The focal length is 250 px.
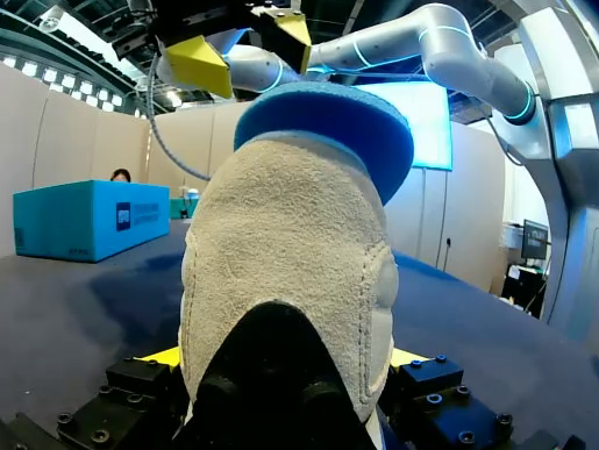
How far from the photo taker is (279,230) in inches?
2.64

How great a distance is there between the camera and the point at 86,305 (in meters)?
0.169

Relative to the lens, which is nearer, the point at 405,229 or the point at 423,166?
the point at 423,166

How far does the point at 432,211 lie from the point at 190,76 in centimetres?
246.2

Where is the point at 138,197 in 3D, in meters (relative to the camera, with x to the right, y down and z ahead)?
(-0.354, -0.072, 0.463)

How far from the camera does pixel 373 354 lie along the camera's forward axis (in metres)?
0.062

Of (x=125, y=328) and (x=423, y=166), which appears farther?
(x=423, y=166)

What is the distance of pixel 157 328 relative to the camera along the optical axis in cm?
16.4

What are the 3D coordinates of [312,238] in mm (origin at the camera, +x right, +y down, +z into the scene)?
(3, 4, 67)

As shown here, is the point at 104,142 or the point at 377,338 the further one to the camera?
the point at 104,142

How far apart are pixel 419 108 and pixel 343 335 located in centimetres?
180.9

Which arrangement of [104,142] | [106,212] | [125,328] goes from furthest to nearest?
[104,142], [106,212], [125,328]

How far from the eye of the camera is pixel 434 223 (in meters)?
2.161

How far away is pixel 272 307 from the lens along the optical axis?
57 mm

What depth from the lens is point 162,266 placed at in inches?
13.06

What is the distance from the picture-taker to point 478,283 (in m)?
2.144

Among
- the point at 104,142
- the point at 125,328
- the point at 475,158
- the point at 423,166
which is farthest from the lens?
the point at 475,158

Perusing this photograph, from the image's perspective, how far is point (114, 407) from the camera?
39mm

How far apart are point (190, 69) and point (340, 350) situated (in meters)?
0.130

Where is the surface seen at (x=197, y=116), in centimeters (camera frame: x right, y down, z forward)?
(-106.0, -118.2, 228.5)

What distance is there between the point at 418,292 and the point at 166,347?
0.999 feet

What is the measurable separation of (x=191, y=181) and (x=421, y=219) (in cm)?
227.3

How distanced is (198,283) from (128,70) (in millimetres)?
6105
